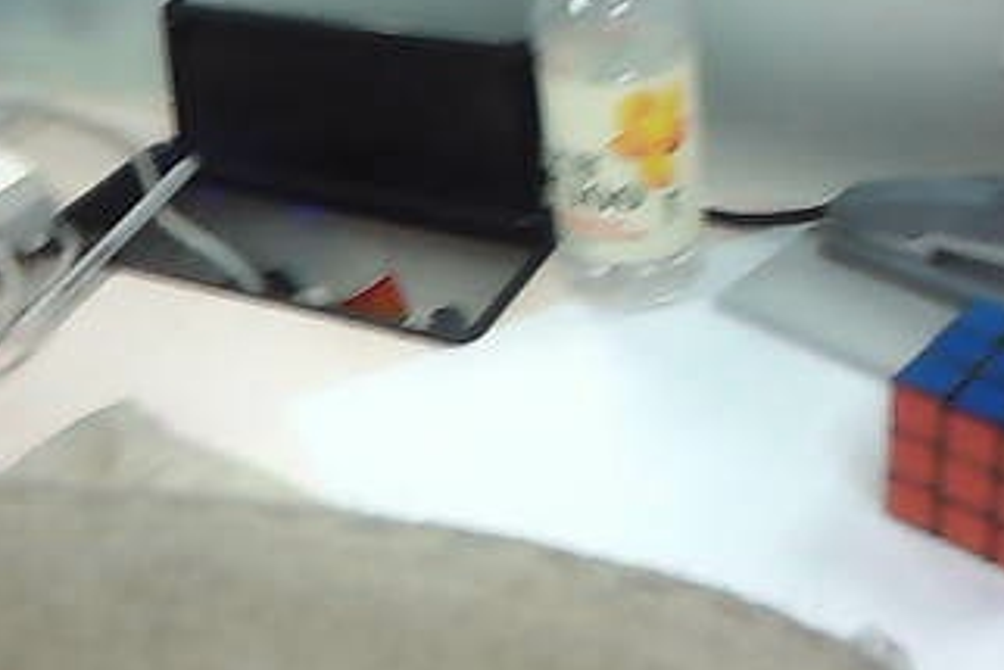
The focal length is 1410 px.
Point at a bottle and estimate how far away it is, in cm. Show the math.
Pixel: (615, 38)
Endpoints: (538, 59), (694, 47)
Size in pixels = sqrt((694 - 538)**2 + (59 - 47)**2) = 156 px
True size ~ 6.2 cm
Depth = focal length * true size / size in pixels = 1410 * 6.2 / 156 = 56.0 cm
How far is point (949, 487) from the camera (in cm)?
45.7
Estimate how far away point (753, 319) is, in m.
0.585
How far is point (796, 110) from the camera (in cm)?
63.3
